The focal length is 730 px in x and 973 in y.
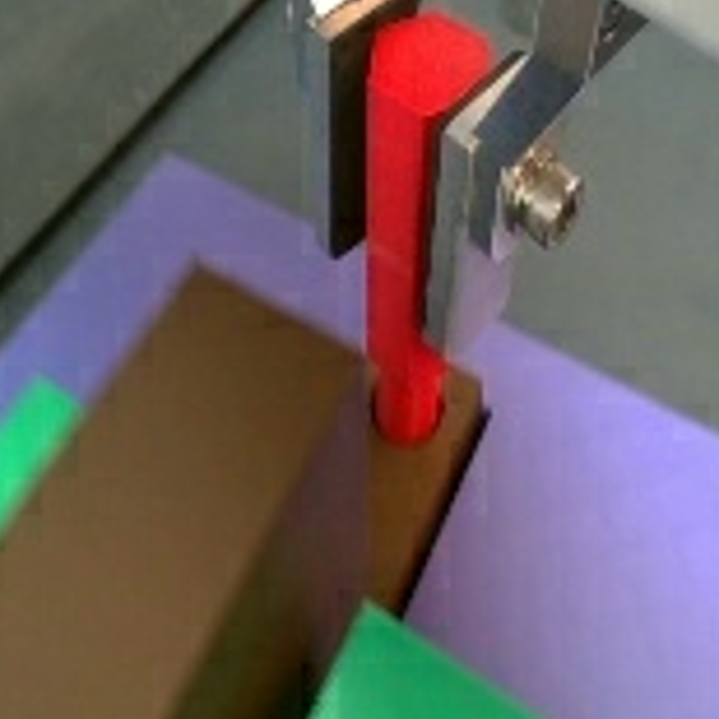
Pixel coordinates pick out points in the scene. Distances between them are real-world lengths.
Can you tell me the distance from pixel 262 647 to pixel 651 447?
0.422 ft

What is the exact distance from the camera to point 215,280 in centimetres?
10.8

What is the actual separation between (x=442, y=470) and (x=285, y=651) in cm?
7.9

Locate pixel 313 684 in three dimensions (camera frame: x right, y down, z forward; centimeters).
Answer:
(-0.8, 4.0, 11.8)

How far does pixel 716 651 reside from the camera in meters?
0.159

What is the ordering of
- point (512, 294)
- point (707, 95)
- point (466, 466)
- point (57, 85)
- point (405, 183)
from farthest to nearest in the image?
point (707, 95) > point (57, 85) > point (512, 294) > point (466, 466) > point (405, 183)

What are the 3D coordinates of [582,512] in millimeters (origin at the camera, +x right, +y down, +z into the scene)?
(55, 28, 178)

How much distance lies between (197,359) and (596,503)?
0.116 meters

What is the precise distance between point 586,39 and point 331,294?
12.6 centimetres

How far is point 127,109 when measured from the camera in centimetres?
33.9

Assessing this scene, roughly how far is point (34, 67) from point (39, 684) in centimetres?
28.4

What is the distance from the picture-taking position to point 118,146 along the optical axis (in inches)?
13.41

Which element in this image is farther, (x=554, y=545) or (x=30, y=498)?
(x=554, y=545)

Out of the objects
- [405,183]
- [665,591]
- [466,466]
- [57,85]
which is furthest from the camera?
[57,85]

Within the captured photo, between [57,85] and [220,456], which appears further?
[57,85]

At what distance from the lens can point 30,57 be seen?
31.3cm

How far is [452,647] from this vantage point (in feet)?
0.532

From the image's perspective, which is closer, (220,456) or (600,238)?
(220,456)

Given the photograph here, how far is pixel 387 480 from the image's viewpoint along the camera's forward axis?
0.570 feet

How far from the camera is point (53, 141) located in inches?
12.43

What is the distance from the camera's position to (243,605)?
85mm

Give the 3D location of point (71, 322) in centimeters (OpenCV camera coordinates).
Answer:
(-8.5, -0.8, 21.5)

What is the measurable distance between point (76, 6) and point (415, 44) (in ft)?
0.819
